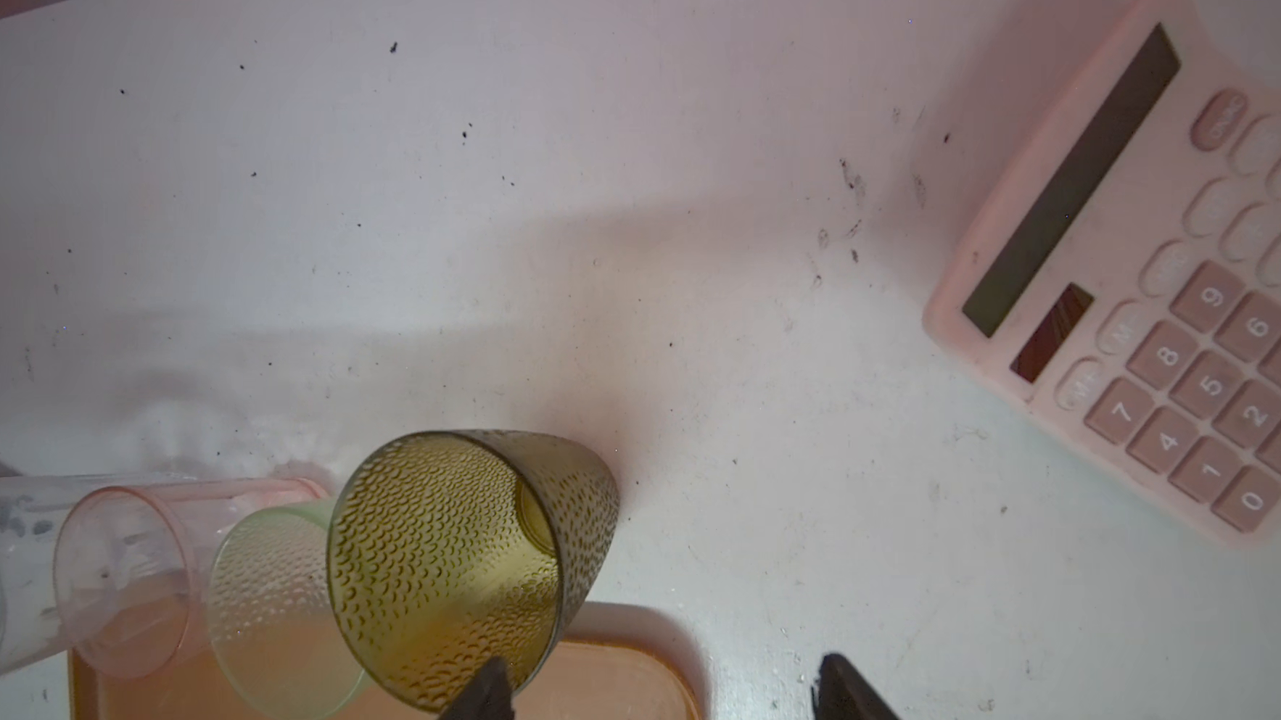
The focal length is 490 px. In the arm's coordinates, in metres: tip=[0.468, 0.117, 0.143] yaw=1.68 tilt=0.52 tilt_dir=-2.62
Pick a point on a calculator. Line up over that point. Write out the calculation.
Calculator: at (1164, 274)
Going straight down, the gripper lands at: (714, 528)
Gap right in the picture ≈ 0.152 m
Gap up in the picture ≈ 0.090 m
Picture right, in the arm's axes = (cos(yaw), sin(yaw)) = (cos(1.68), sin(1.68)) = (-0.109, 0.994)
Picture up, in the arm's axes = (-sin(yaw), cos(yaw)) = (-0.994, -0.109)
Move = gap right × picture right + gap up × picture up = 0.152 × (-0.109, 0.994) + 0.090 × (-0.994, -0.109) = (-0.106, 0.141) m
Goal = tip + move = (0.468, 0.117) + (-0.106, 0.141) = (0.362, 0.258) m
Distance to move = √((-0.106)² + 0.141²) = 0.176 m
Lined up already (within 0.02 m)? 0.176 ≥ 0.02, so no
